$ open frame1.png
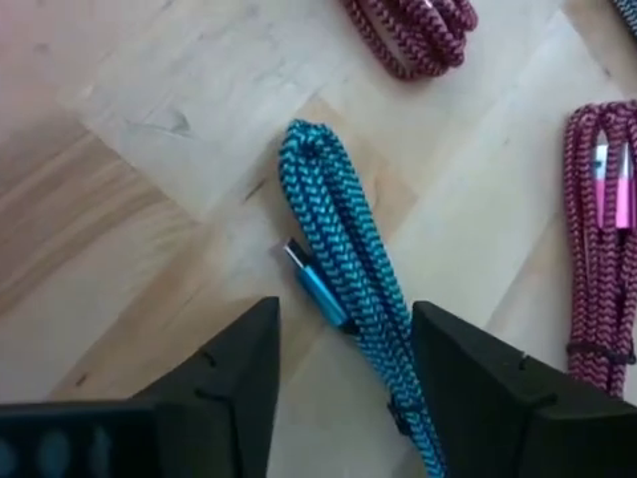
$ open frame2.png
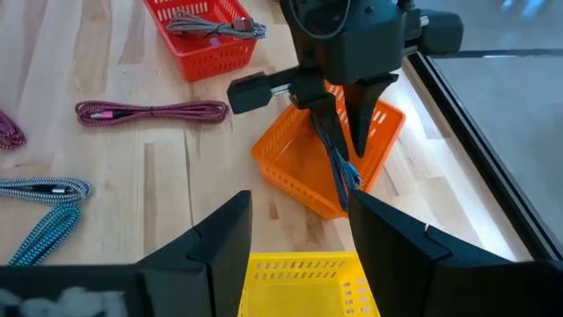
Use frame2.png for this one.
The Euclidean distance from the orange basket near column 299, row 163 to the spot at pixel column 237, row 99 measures 0.130 m.
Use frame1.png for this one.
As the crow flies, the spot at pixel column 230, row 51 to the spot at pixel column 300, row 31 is 0.022 m.
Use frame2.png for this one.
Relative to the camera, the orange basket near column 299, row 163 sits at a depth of 0.334 m.
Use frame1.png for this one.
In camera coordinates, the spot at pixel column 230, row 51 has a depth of 0.115 m.
